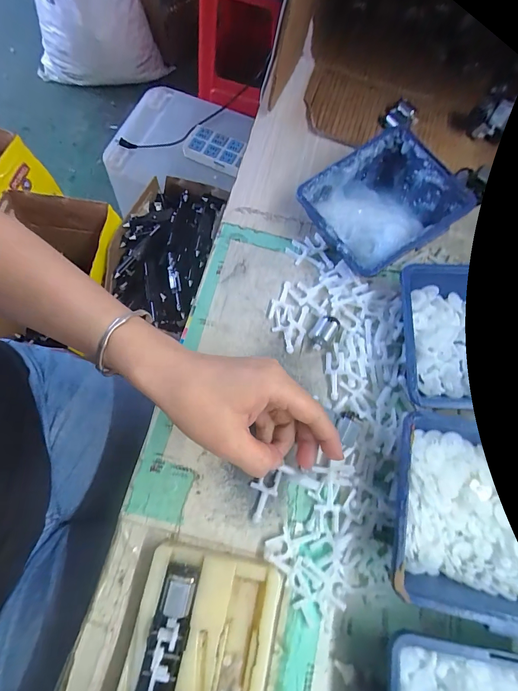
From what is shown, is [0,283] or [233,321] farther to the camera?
[233,321]

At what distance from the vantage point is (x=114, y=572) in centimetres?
24.5

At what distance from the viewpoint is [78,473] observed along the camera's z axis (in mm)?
341

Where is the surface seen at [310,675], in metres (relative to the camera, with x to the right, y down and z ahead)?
(0.036, 0.227, 0.233)

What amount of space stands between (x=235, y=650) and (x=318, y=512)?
0.10 metres

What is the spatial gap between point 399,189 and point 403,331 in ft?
0.50

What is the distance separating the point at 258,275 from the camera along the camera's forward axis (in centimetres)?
32.8

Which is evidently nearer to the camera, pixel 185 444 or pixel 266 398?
pixel 266 398

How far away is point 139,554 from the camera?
24.8 centimetres

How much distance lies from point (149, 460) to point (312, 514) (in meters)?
0.13

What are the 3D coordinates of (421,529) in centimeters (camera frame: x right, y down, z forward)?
(11.8, 13.3, 24.5)

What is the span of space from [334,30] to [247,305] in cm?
46.5

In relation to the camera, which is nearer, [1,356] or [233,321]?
[233,321]

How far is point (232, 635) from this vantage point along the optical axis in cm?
22.7

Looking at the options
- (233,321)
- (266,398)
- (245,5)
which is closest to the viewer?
(266,398)

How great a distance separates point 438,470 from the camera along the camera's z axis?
0.25 m

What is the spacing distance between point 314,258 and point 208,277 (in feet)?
0.35

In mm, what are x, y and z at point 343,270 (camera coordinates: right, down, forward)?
(82, -73, 327)

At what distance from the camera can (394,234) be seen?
0.32 m

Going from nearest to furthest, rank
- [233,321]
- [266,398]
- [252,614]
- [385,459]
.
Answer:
[266,398], [252,614], [385,459], [233,321]

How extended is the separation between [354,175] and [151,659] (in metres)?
0.41

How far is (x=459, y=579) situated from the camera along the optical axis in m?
0.24

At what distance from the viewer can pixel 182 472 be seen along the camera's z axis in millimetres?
269
